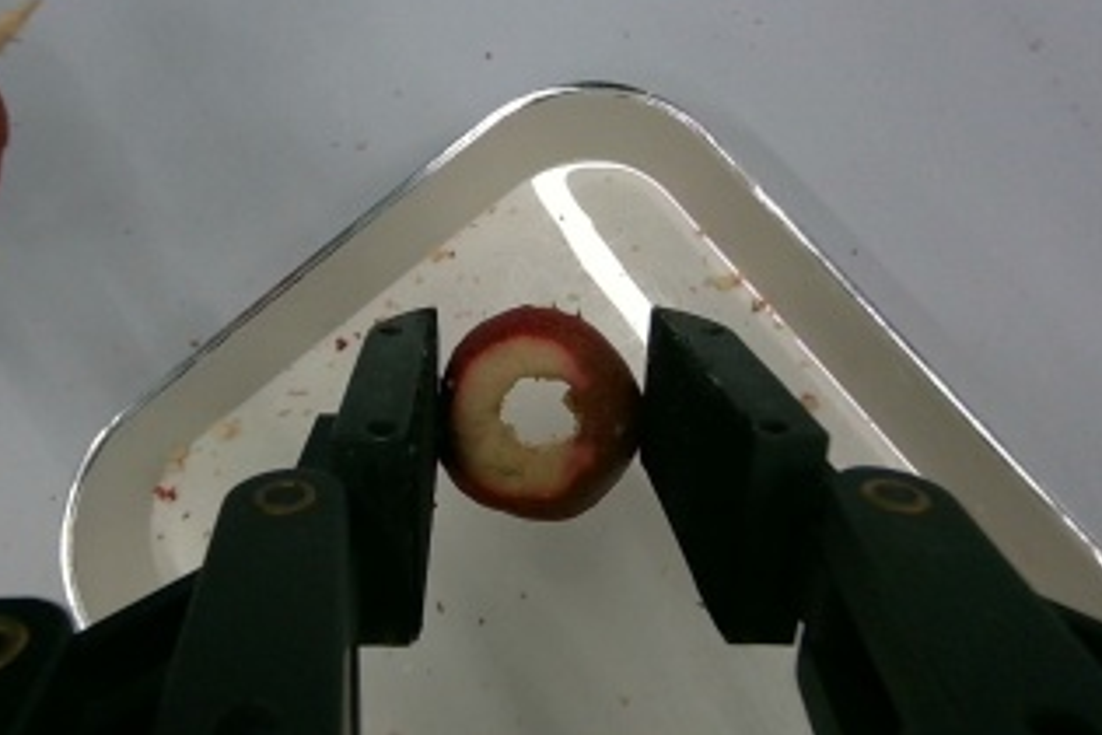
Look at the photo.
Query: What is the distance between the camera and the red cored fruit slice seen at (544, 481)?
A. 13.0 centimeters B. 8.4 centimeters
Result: B
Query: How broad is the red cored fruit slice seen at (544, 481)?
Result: 2.1 centimeters
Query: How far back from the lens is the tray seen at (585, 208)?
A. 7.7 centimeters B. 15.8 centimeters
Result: B
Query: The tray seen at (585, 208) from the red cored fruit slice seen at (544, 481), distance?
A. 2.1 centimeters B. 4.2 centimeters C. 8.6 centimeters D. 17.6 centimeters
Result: C
